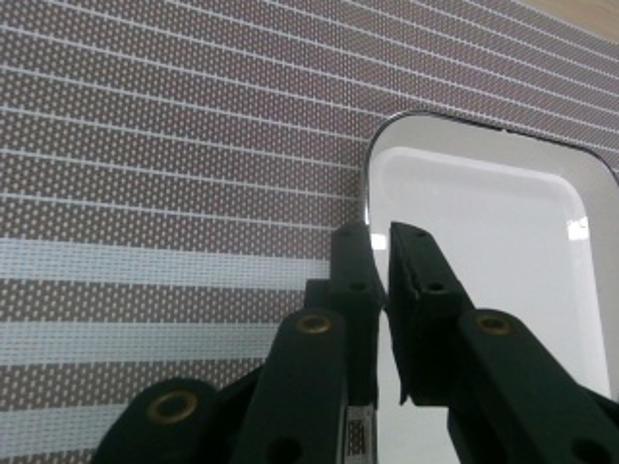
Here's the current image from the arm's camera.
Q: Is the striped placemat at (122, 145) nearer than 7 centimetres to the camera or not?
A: no
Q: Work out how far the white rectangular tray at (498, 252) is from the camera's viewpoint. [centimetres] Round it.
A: Around 19 centimetres.
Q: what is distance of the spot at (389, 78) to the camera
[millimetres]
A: The spot at (389, 78) sits about 181 millimetres away.
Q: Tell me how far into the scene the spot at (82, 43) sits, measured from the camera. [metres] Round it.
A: I'd say 0.14 metres.
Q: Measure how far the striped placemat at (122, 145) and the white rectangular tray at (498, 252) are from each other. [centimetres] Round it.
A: approx 16 centimetres
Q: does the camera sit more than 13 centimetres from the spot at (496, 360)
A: no
